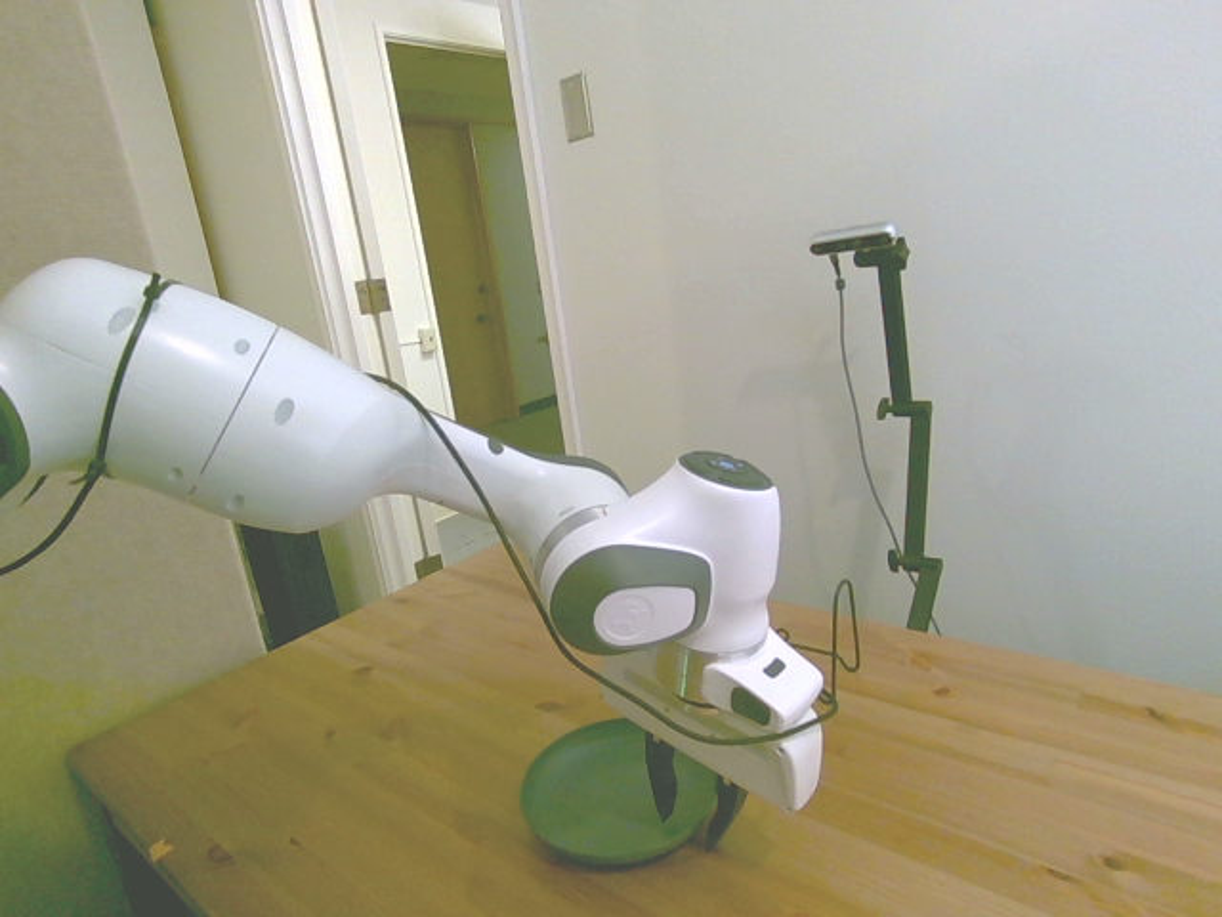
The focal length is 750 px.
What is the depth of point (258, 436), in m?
0.374
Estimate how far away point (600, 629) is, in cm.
48.6
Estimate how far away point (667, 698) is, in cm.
61.3
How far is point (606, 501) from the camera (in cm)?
53.4
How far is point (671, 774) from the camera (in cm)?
65.4
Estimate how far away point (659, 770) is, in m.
0.650
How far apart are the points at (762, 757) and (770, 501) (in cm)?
19.8
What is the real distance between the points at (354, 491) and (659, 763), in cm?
38.0
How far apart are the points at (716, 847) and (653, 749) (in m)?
0.092
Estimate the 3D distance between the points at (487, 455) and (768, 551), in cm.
21.1
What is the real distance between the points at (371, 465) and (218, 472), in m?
0.077
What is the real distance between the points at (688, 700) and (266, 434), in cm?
36.3
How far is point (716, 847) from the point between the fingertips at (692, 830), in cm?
3.6
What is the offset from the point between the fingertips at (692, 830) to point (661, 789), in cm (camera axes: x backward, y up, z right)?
0.4, 3.7, -2.7
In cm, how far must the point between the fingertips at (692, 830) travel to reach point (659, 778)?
5.6
